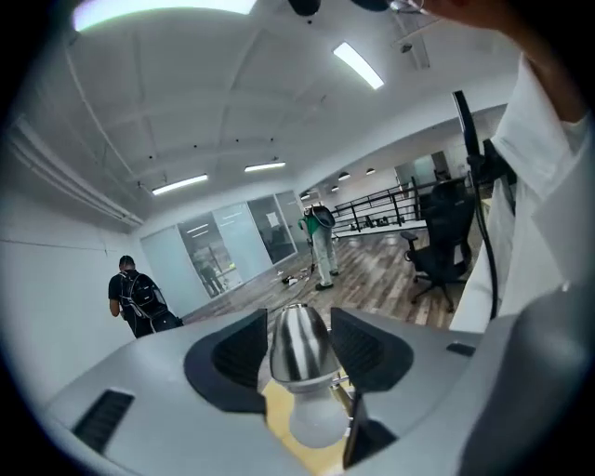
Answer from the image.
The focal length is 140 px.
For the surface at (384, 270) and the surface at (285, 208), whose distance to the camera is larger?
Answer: surface at (285, 208)
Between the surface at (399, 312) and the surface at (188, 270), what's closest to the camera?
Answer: surface at (399, 312)
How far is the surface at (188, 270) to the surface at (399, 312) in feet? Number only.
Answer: 15.5
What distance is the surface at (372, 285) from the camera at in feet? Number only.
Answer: 6.2
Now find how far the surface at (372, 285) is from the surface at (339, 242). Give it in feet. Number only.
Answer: 9.1
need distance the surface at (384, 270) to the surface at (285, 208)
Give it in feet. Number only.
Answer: 13.5
